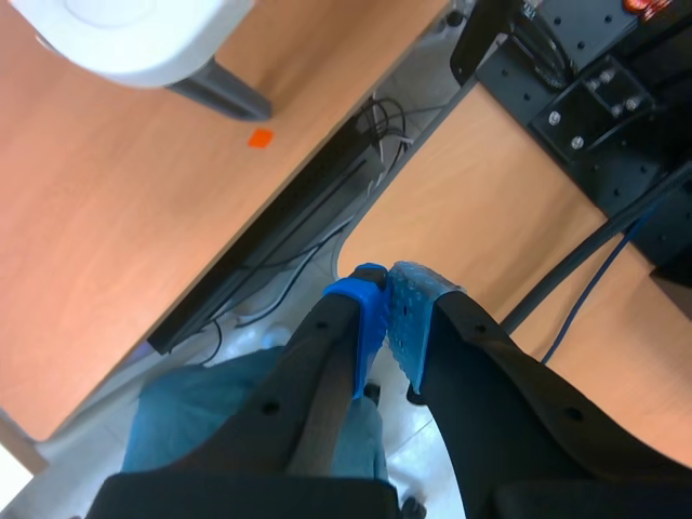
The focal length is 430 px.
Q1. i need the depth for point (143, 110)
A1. ~450 mm

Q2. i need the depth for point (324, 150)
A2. ~580 mm

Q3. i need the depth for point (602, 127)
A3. ~365 mm

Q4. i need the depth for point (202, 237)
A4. ~468 mm

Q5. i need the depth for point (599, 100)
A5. ~359 mm

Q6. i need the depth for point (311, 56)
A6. ~420 mm

